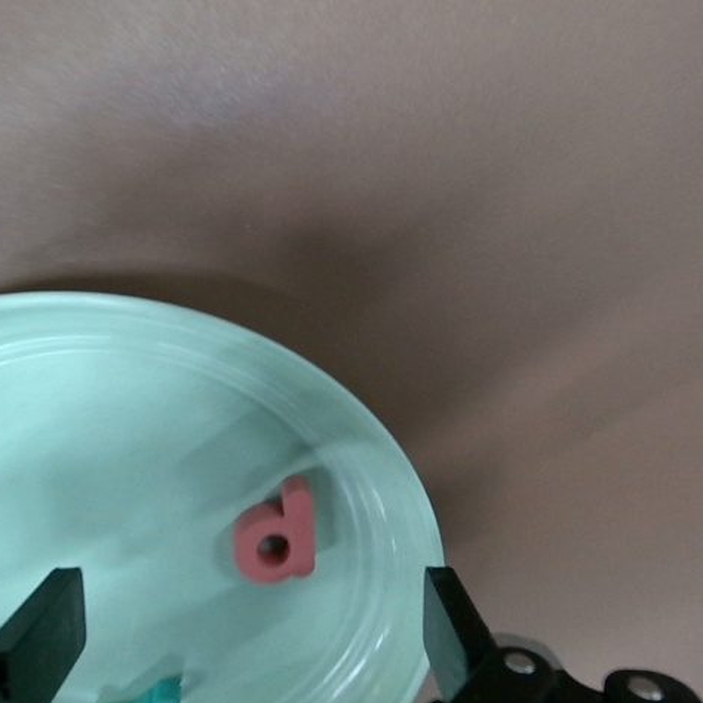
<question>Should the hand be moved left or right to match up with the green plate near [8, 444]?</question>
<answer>Left.</answer>
